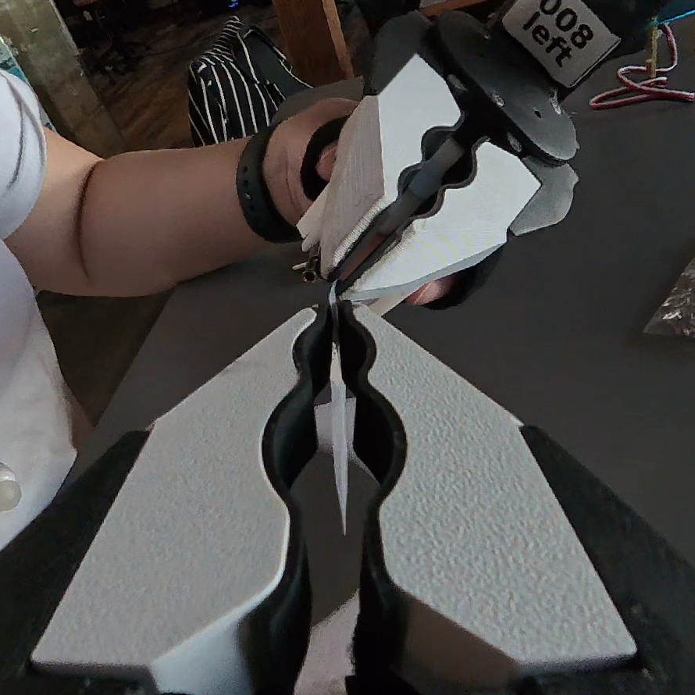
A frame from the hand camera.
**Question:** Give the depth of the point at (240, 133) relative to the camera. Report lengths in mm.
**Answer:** Around 1523 millimeters.

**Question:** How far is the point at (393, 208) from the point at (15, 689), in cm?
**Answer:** Approximately 13.4 centimeters.

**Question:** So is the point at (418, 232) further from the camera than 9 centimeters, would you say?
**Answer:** yes

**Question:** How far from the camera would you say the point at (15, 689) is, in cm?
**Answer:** Roughly 6.1 centimeters.

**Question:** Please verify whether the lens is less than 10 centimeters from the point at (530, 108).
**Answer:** no

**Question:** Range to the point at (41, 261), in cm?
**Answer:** Roughly 40.9 centimeters from the viewpoint.

